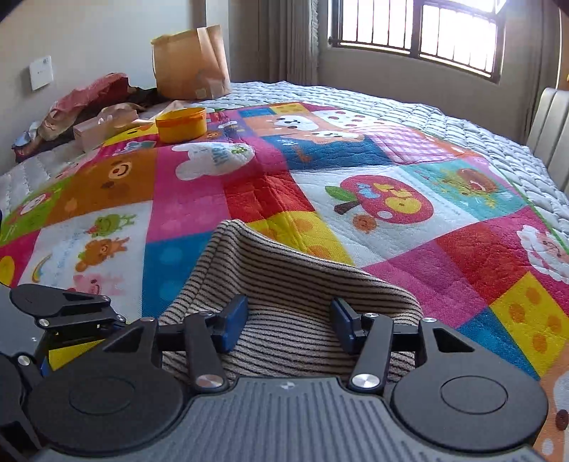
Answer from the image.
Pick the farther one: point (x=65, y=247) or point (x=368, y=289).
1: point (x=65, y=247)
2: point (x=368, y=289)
1
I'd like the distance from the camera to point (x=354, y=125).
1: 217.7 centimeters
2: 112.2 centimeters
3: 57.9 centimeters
3
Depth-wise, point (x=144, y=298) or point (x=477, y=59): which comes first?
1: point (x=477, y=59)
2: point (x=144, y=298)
2
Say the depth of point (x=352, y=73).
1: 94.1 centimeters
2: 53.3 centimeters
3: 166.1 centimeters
3
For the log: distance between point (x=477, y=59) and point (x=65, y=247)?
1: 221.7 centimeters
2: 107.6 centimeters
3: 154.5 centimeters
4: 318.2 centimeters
1
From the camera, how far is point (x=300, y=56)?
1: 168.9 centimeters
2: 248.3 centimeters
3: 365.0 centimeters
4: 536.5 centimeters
1
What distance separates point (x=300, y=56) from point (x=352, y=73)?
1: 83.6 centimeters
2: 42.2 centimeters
2
